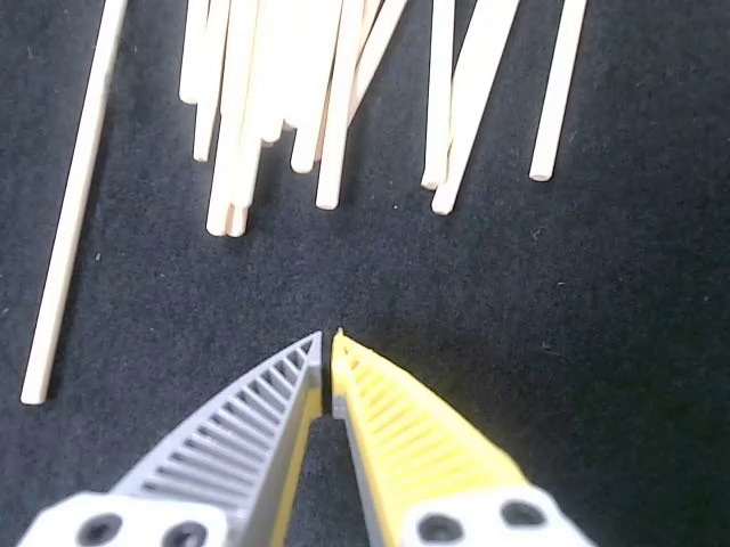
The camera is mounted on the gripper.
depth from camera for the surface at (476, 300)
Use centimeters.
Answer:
14.4 cm
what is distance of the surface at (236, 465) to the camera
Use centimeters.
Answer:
8.7 cm
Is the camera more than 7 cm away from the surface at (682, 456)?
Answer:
yes
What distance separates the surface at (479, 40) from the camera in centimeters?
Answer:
15.3 cm
